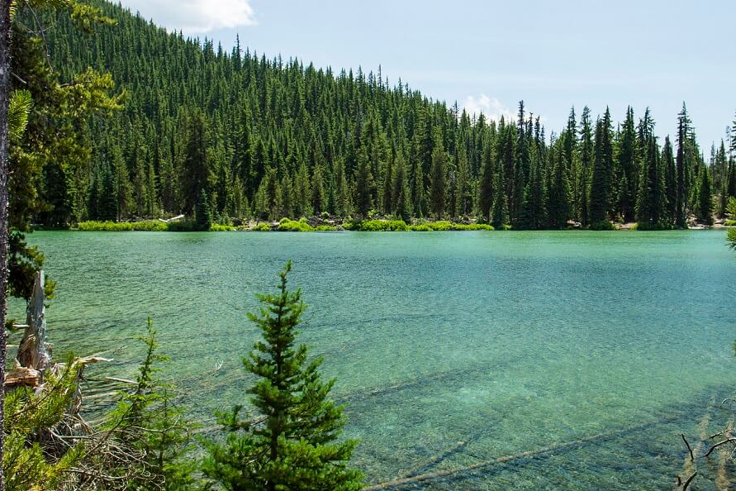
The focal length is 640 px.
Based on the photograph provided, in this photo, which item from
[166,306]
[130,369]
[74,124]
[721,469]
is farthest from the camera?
[166,306]

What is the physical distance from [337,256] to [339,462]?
1750 inches

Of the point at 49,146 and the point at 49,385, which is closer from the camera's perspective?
the point at 49,385

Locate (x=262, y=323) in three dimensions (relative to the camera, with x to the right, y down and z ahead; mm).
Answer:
(-998, 757, 6352)

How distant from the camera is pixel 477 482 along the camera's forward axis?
35.0 ft

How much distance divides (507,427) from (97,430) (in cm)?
810

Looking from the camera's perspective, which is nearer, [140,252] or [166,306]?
[166,306]

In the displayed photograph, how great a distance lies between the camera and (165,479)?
7.07 meters

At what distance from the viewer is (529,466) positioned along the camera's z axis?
444 inches

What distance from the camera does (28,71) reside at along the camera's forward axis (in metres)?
10.1

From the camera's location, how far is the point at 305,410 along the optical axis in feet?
21.2

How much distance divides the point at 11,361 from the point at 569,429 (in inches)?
482

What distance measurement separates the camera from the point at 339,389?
1577cm

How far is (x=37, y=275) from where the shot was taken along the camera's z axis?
37.4ft

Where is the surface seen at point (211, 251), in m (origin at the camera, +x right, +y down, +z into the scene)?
(-12.89, 0.52, 55.66)

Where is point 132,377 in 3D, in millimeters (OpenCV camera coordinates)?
(-5163, 2934, 14943)

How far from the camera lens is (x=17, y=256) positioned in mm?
12684

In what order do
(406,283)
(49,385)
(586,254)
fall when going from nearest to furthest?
(49,385) → (406,283) → (586,254)

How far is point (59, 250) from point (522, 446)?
4791 cm

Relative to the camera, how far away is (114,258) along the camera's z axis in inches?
1861

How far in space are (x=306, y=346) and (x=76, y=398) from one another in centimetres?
426

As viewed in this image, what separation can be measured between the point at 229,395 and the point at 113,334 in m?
7.15

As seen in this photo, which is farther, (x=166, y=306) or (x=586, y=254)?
(x=586, y=254)
